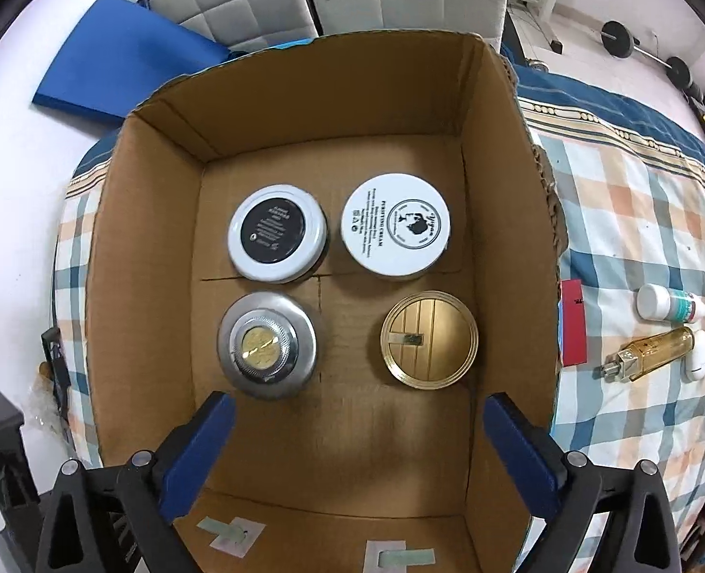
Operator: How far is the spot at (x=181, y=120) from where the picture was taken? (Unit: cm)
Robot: 18.7 cm.
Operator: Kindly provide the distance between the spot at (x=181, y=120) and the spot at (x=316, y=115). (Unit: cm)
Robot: 11.2 cm.
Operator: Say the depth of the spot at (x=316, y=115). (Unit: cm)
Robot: 20.9 cm.
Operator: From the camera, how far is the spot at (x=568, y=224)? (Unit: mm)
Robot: 203 mm.
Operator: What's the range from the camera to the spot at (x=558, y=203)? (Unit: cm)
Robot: 9.7 cm.
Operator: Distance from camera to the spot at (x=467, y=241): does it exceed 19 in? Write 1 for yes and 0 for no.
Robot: 0
